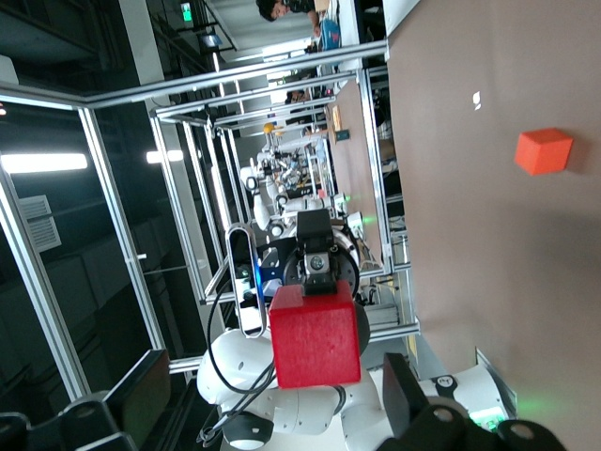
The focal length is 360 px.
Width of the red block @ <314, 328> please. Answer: 51 millimeters
